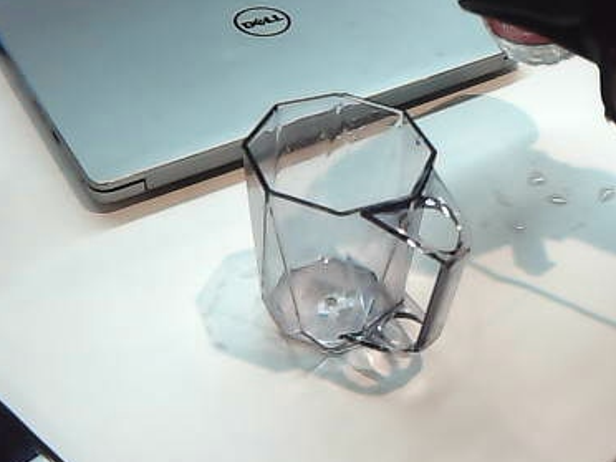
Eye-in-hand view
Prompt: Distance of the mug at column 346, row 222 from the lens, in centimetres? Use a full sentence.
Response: The z-distance from the camera to the mug at column 346, row 222 is 29.3 centimetres.

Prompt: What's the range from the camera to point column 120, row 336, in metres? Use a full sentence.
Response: Seen from the camera, point column 120, row 336 lies at a depth of 0.374 metres.

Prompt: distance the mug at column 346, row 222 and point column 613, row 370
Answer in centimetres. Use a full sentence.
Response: A straight line from the mug at column 346, row 222 to point column 613, row 370 would be 16.7 centimetres long.

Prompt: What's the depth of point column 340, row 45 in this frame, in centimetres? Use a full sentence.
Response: From the lens, point column 340, row 45 is about 52.3 centimetres away.

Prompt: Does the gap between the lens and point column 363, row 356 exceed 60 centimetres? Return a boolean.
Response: false

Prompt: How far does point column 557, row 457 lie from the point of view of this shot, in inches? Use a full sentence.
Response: From the viewpoint of this photo, point column 557, row 457 is 12.9 inches away.

